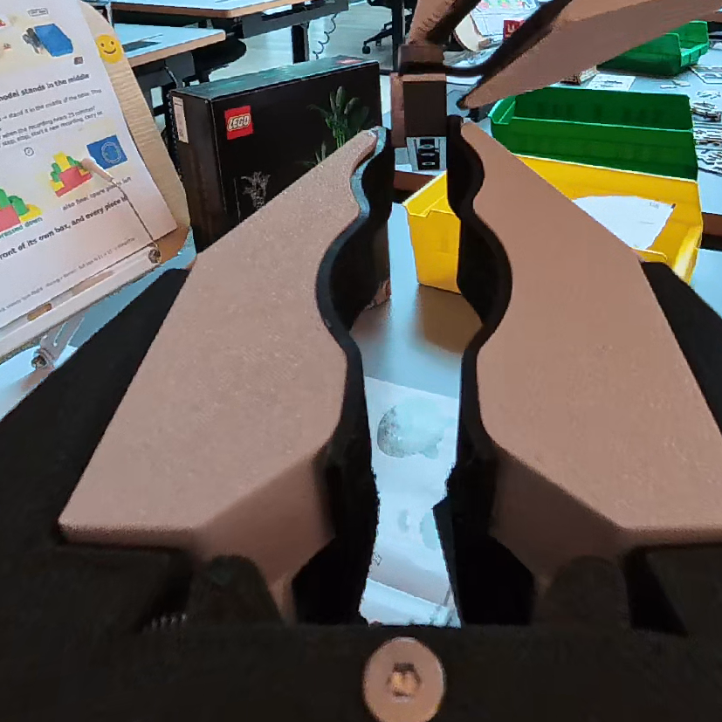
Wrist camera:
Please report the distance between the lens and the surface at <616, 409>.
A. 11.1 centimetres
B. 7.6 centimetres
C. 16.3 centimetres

B.

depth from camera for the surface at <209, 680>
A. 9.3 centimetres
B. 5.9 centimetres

B.

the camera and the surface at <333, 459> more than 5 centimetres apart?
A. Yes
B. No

A.

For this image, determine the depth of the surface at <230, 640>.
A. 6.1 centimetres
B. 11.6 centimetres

A.

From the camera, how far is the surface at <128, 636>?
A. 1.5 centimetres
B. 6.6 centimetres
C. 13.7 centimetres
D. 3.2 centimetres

B.

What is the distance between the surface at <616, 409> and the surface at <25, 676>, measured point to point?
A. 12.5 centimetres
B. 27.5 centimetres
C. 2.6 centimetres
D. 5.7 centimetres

D.

